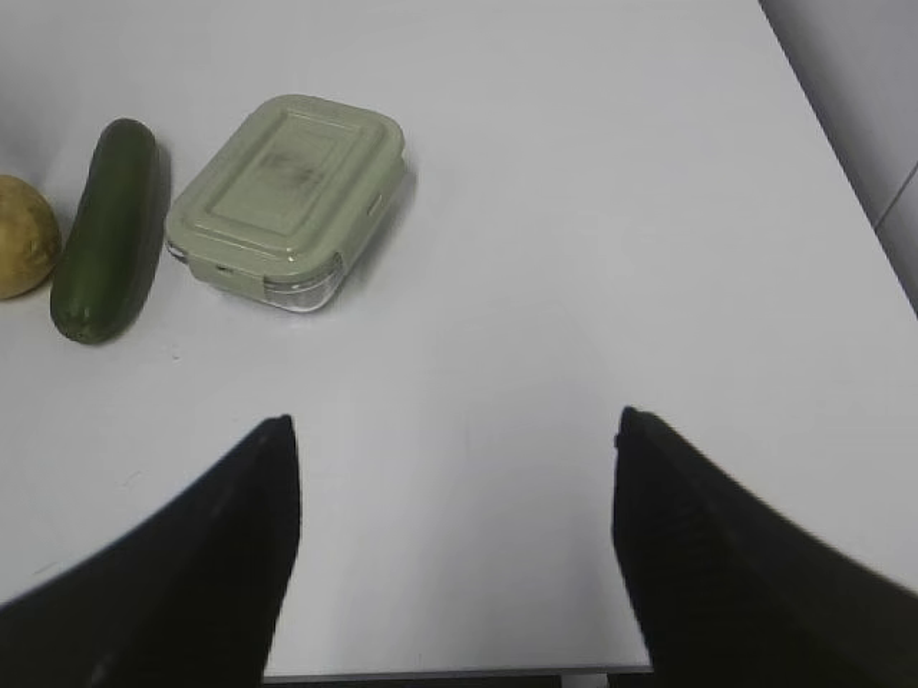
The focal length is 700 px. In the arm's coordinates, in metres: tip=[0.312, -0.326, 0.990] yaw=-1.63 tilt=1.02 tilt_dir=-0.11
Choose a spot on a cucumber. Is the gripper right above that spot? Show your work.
Cucumber: at (103, 275)
Spot straight below the gripper: (407, 671)
Error right in the picture ≈ -0.178 m
Error up in the picture ≈ 0.204 m
Picture right, in the arm's axes = (cos(yaw), sin(yaw)) = (cos(-1.63), sin(-1.63)) = (-0.059, -0.998)
Picture up, in the arm's axes = (-sin(yaw), cos(yaw)) = (0.998, -0.059)
Move = error right * picture right + error up * picture up = -0.178 * (-0.059, -0.998) + 0.204 * (0.998, -0.059) = (0.214, 0.166) m
Target = tip + move = (0.312, -0.326) + (0.214, 0.166) = (0.526, -0.160) m
Distance to move = sqrt(0.214^2 + 0.166^2) = 0.271 m
Lined up (within 0.02 m)? 0.271 >= 0.02, so no
